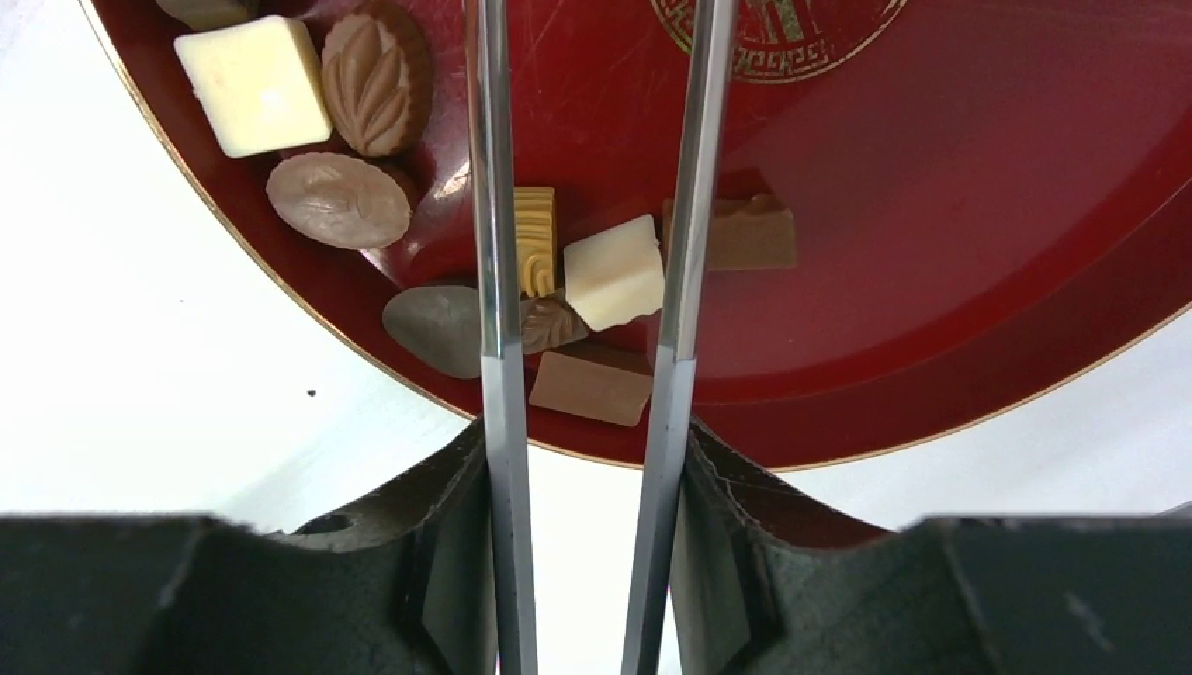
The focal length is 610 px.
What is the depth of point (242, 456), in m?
0.227
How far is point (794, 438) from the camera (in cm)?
20.2
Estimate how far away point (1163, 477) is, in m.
0.244
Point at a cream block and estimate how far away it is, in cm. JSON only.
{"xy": [250, 62], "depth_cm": 13.6}
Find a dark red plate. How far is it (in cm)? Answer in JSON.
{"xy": [962, 130], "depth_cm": 16.4}
